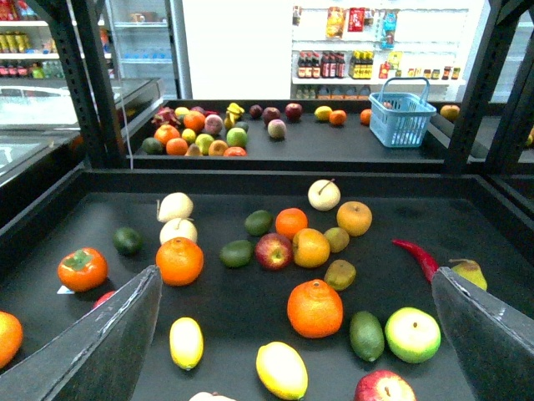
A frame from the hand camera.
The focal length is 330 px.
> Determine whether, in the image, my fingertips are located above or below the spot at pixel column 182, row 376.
The fingertips appear above the spot at pixel column 182, row 376 in the image.
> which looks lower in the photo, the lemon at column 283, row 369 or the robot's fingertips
In the photo, the lemon at column 283, row 369 appears lower than the robot's fingertips.
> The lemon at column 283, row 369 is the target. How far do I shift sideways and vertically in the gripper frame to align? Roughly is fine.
1 centimeter to the right / 39 centimeters down.
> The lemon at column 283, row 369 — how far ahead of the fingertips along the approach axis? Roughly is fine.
23 centimeters.
